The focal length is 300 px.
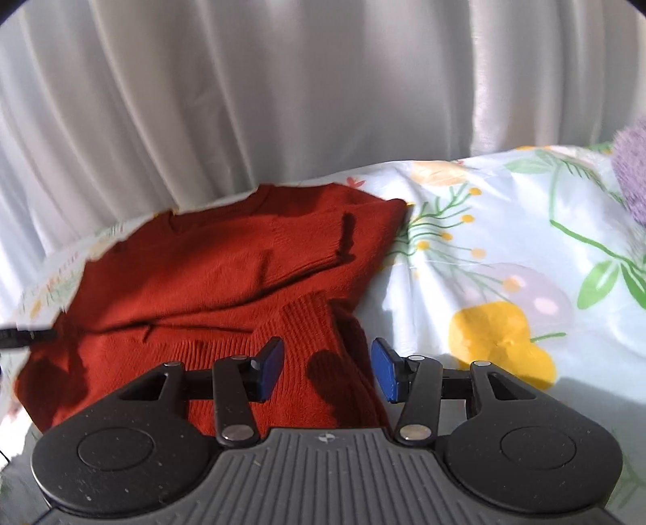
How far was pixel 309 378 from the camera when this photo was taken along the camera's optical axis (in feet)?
0.465

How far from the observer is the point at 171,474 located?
4.0cm

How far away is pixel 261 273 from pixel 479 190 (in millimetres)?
221

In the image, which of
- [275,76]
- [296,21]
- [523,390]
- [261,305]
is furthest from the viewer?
[275,76]

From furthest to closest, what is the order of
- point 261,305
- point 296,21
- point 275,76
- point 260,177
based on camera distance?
point 260,177 → point 275,76 → point 296,21 → point 261,305

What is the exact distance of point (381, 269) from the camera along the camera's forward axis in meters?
0.233

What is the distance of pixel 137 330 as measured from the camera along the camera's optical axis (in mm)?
256

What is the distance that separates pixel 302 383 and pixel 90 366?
260 millimetres

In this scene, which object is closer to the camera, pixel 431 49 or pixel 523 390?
pixel 523 390

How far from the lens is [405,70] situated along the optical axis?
315 mm

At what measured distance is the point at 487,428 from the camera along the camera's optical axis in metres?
0.054

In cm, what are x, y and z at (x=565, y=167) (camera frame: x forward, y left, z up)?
(23.0, -24.9, 11.0)

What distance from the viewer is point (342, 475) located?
0.150ft

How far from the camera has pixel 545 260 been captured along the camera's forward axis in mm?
188

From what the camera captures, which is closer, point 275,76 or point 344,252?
point 344,252

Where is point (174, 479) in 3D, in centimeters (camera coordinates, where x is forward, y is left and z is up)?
(3.9, 2.7, -3.7)

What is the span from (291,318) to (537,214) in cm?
22.7

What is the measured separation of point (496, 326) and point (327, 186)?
24.5 cm

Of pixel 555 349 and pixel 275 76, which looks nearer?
pixel 555 349

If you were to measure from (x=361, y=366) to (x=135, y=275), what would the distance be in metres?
0.318

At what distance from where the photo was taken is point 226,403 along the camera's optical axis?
6.7 cm

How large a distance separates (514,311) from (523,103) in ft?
1.051

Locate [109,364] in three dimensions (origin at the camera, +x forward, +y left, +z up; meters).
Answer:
(0.228, 0.214, -0.090)
